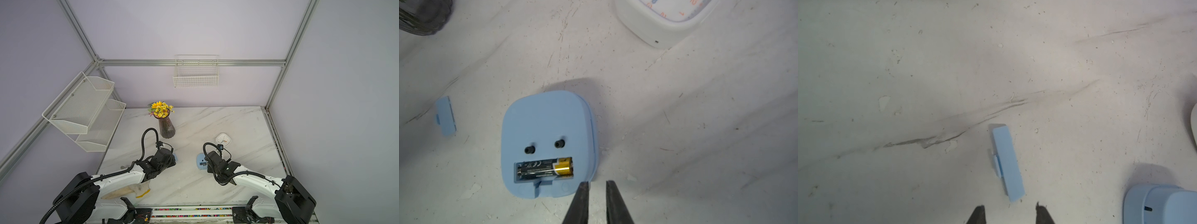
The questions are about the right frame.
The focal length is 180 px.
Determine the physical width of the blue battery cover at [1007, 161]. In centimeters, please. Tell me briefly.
Maybe 1.8 centimetres.
